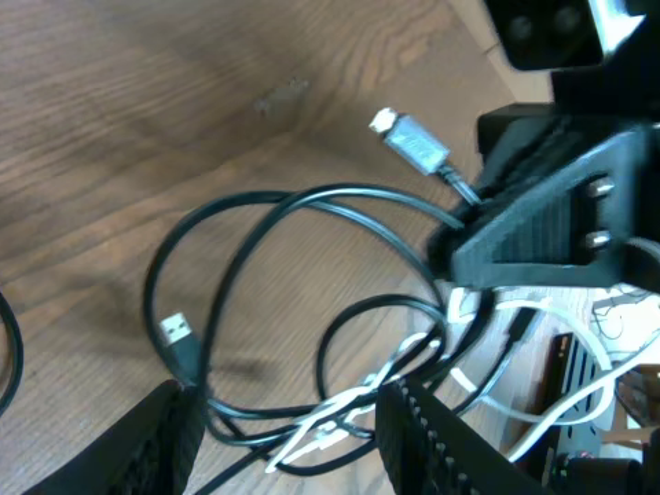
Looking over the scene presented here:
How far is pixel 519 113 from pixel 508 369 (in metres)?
0.370

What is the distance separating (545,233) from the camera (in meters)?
0.164

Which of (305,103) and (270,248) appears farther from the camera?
(305,103)

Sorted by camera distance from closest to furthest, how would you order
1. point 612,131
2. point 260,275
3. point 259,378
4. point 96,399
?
point 612,131 → point 96,399 → point 259,378 → point 260,275

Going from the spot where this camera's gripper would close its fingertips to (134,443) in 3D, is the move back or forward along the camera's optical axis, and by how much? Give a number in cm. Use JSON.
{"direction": "back", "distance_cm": 3.0}

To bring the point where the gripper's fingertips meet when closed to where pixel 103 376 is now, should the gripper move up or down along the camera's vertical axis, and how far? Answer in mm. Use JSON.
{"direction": "down", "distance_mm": 38}

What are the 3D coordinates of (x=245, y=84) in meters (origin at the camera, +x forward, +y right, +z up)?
(0.386, -0.075, 0.143)

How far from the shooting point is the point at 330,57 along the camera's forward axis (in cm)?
48.5

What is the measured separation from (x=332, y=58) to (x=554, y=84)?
33.1cm

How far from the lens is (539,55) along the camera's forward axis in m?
0.177

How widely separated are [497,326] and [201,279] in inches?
13.86

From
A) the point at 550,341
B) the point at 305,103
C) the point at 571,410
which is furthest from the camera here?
the point at 550,341

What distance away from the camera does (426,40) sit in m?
0.652

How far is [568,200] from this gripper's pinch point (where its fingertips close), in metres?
0.126

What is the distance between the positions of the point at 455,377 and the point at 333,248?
175mm

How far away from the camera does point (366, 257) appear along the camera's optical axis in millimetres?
410

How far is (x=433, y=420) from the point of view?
0.077 m

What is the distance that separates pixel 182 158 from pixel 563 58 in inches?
9.56

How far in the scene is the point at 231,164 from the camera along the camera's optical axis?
34.6 cm

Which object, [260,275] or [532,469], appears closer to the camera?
[260,275]

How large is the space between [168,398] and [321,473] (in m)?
0.252

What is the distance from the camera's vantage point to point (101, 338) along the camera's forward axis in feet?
0.794

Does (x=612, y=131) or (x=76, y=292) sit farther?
(x=76, y=292)

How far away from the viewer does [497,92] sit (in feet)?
2.473

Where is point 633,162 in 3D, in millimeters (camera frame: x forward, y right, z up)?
(163, 104, 29)

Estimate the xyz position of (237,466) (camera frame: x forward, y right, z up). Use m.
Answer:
(0.265, -0.057, -0.133)

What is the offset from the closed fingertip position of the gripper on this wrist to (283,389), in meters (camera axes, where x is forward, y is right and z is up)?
(0.214, -0.024, -0.065)
